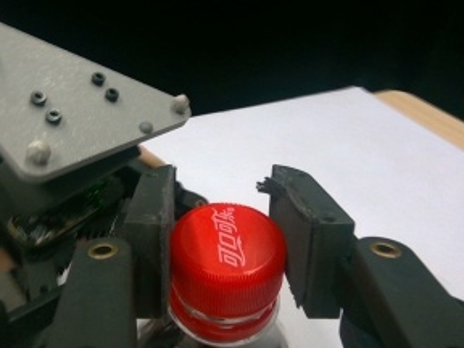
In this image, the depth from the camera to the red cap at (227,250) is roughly 8.2 cm.
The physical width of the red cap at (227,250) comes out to 2.6 cm.
